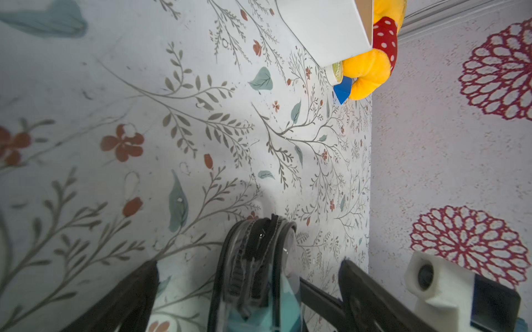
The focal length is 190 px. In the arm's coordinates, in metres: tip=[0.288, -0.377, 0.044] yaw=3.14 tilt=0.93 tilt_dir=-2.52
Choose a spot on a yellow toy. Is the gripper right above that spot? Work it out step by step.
Yellow toy: pixel (370, 67)
Spot straight below the gripper: (213, 249)
Error right in the picture ~ 0.270 m
Error up in the picture ~ 0.197 m
Picture right, in the arm's axes = (cos(yaw), sin(yaw)) = (cos(3.14), sin(3.14)) = (-1.000, 0.002)
Picture up, in the arm's axes = (-sin(yaw), cos(yaw)) = (-0.002, -1.000)
Move = error right * picture right + error up * picture up = 0.270 * (-1.000, 0.002) + 0.197 * (-0.002, -1.000) = (-0.270, -0.196) m
Target = tip + move = (0.288, -0.377) + (-0.270, -0.196) = (0.018, -0.573) m
Length of the move = sqrt((-0.270)**2 + (-0.196)**2) = 0.334 m
Lined up (within 0.02 m)? 0.334 >= 0.02, so no
